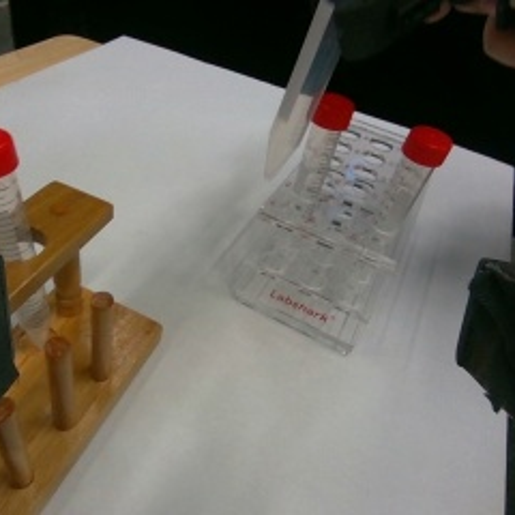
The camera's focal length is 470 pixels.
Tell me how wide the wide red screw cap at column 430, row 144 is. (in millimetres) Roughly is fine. about 21 millimetres
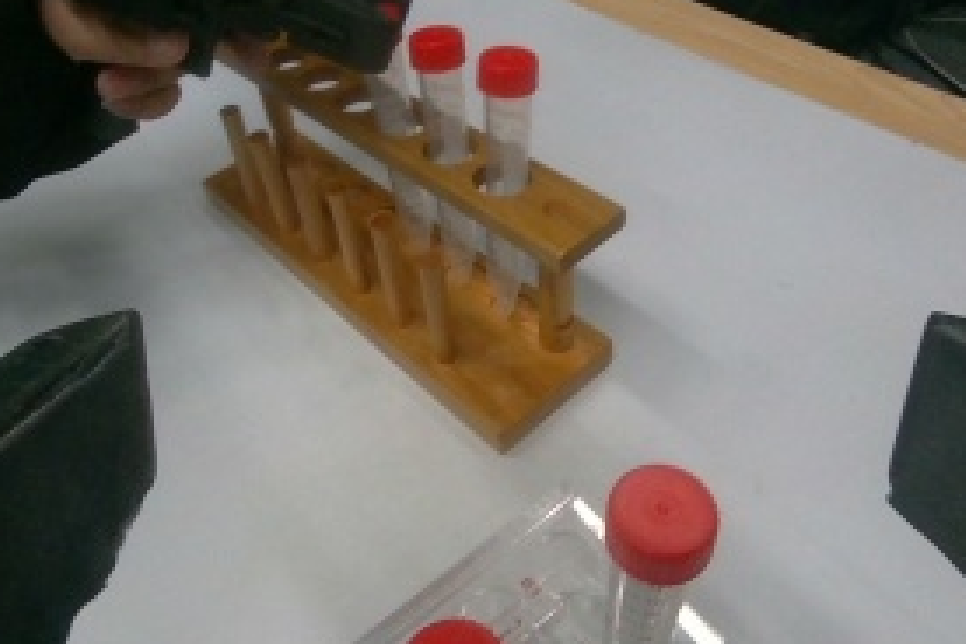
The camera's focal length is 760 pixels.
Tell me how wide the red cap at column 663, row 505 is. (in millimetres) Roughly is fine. about 20 millimetres
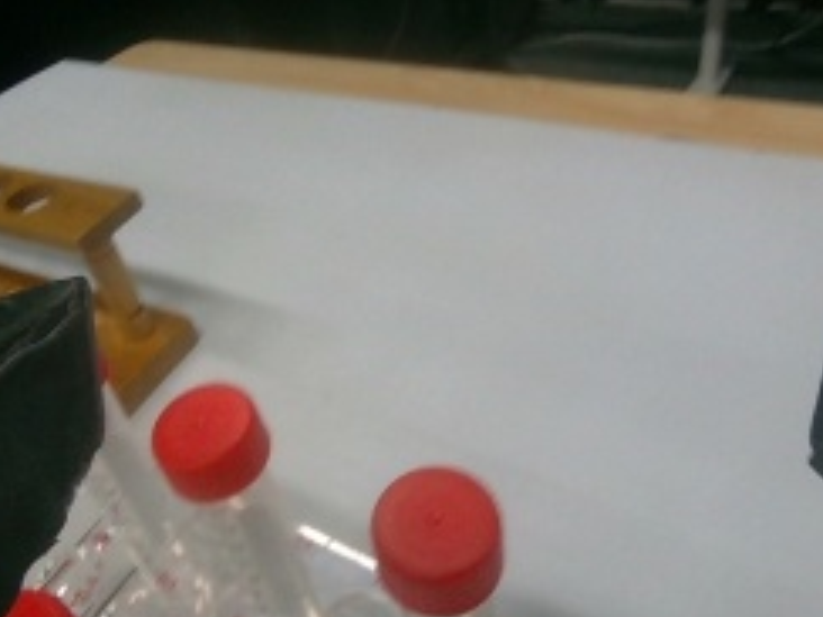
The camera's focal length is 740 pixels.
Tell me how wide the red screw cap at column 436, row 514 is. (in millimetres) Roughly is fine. about 19 millimetres
